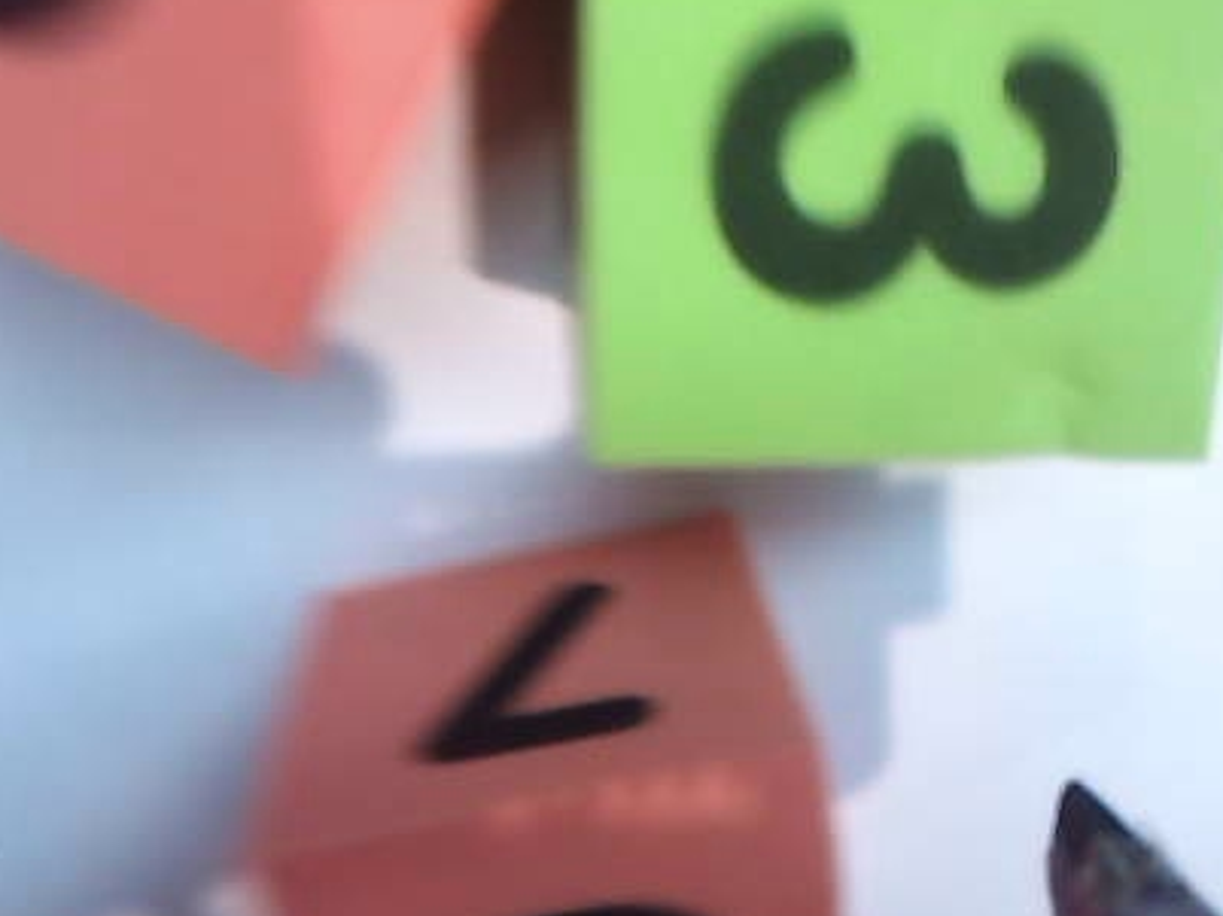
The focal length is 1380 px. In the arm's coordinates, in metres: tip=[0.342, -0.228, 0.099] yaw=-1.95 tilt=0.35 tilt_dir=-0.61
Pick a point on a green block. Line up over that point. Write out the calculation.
Green block: pixel (920, 44)
Spot straight below the gripper: (511, 506)
Gap right in the picture ≈ 0.030 m
Gap up in the picture ≈ 0.054 m
Picture right, in the arm's axes = (cos(yaw), sin(yaw)) = (cos(-1.95), sin(-1.95)) = (-0.370, -0.929)
Picture up, in the arm's axes = (-sin(yaw), cos(yaw)) = (0.929, -0.370)
Move = gap right × picture right + gap up × picture up = 0.030 × (-0.370, -0.929) + 0.054 × (0.929, -0.370) = (0.039, -0.048) m
Target = tip + move = (0.342, -0.228) + (0.039, -0.048) = (0.381, -0.276) m
Distance to move = √(0.039² + (-0.048)²) = 0.062 m
Lined up before moving (within 0.02 m)? 0.062 ≥ 0.02, so no
